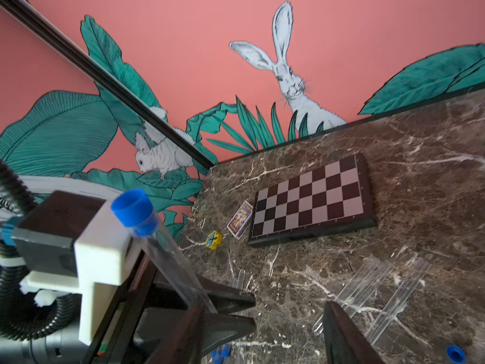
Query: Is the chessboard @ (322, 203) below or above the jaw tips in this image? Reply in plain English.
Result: In the image, the chessboard @ (322, 203) is above the jaw tips.
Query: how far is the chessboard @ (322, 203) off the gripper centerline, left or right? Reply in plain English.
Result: The lateral move that lines the hand up with the chessboard is 12.2 centimetres to the right.
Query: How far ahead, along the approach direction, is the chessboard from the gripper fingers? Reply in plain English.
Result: Counting only the direction the gripper points, the chessboard is ahead of the jaw tips by 31.6 centimetres.
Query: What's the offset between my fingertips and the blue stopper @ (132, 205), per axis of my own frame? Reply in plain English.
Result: For the tool tip to get to the blue stopper @ (132, 205), move it 5.9 centimetres to the left, 3.8 centimetres up and 2.1 centimetres forward.
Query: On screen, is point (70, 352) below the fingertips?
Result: Yes.
